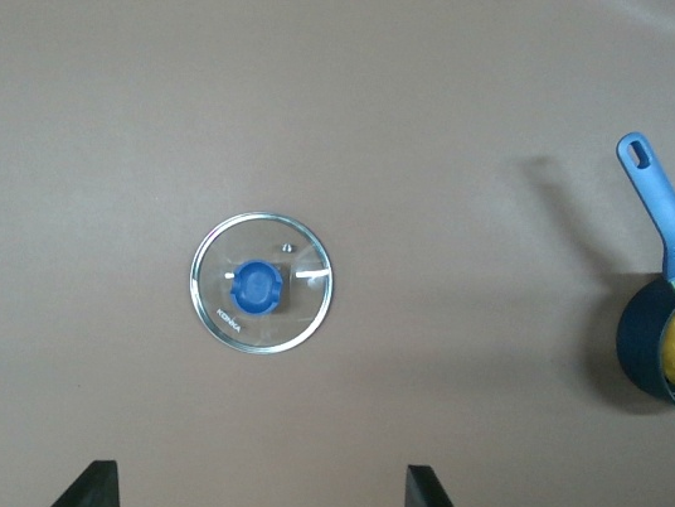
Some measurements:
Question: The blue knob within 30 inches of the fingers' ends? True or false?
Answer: True.

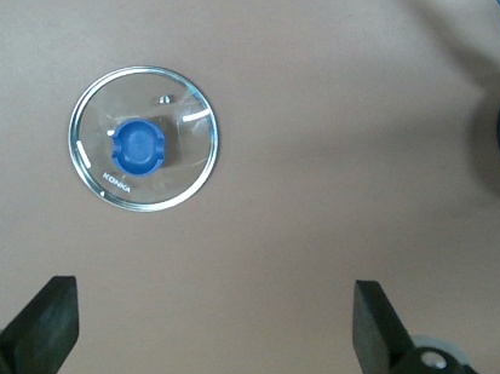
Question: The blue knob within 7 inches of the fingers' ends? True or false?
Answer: False.

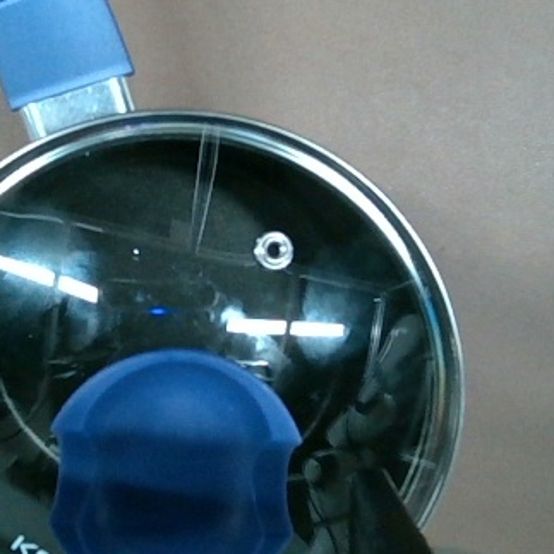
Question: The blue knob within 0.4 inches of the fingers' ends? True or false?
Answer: False.

